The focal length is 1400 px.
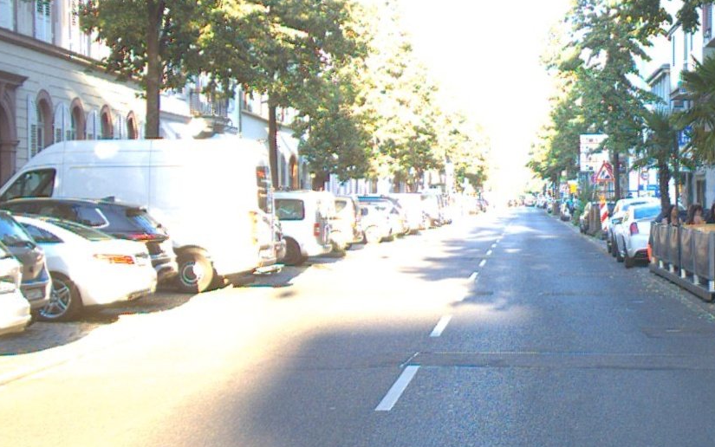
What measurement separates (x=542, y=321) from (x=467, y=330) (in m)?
1.38

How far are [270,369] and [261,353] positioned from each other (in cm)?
161

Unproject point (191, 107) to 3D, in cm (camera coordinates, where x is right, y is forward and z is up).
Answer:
(-591, 5195, 399)

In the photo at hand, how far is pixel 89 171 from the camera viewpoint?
25633mm

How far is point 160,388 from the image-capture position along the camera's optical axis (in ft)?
41.8

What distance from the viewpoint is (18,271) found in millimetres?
14965

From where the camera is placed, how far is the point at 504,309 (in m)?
20.5

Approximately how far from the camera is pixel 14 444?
1007cm

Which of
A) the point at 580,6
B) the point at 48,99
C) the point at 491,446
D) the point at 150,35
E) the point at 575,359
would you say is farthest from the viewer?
the point at 580,6

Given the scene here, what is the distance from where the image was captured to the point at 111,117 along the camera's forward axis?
1669 inches

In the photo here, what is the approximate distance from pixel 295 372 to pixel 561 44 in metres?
44.8

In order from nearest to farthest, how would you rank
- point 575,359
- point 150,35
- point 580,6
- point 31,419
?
point 31,419, point 575,359, point 150,35, point 580,6

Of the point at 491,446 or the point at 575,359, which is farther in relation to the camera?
the point at 575,359

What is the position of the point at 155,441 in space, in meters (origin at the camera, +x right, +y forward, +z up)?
(-1.34, 9.78, -1.41)

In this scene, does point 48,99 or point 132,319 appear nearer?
point 132,319

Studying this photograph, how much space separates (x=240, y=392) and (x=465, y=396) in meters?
2.09

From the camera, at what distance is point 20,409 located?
11.8 metres

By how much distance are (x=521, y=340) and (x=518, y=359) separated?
1.96 metres

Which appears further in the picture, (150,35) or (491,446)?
(150,35)

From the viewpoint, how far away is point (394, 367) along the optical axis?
1359cm

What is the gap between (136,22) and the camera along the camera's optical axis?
25663mm

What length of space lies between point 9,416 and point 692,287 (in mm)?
14852

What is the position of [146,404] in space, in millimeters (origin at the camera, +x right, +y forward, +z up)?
(-1689, 11746, -1402)
